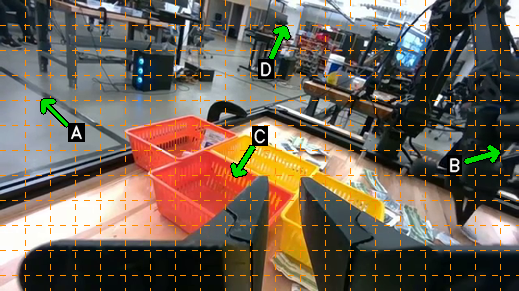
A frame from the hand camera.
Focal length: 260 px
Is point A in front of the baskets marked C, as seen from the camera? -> no
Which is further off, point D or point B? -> Point D is the farther one.
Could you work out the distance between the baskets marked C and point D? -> Somewhere around 4.06 meters.
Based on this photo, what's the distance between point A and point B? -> That's roughly 2.79 meters.
